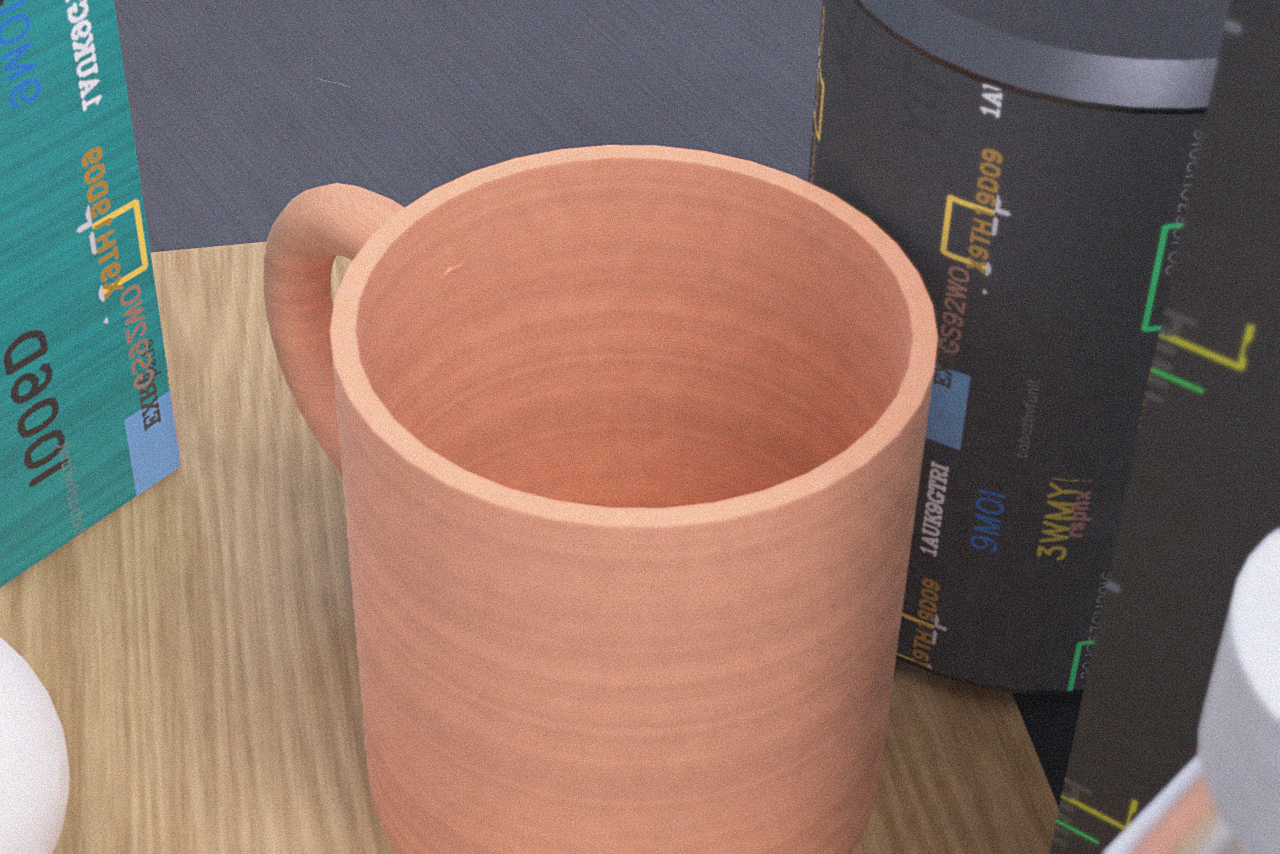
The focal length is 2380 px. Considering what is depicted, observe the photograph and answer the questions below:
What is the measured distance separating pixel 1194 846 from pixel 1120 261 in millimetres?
134

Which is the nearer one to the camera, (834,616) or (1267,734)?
(1267,734)

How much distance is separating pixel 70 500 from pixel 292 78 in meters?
0.13

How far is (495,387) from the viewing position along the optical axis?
33.5 cm

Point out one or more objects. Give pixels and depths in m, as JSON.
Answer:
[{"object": "mug", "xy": [615, 398], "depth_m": 0.344}]

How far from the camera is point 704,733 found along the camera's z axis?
0.943 ft

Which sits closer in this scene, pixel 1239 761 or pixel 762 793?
pixel 1239 761

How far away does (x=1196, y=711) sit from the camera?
24.9 cm

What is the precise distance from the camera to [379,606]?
29.6 centimetres

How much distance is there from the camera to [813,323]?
32.1 centimetres

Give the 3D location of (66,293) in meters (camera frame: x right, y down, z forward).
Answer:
(-0.083, -0.019, 0.346)

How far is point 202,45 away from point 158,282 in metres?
0.08

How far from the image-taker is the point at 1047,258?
29.6 centimetres

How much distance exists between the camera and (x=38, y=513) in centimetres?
36.3

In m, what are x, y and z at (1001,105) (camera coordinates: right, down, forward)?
(0.043, -0.038, 0.285)

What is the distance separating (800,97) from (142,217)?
16.3 cm

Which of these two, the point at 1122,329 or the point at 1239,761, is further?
the point at 1122,329

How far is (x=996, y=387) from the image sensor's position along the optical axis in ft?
1.02
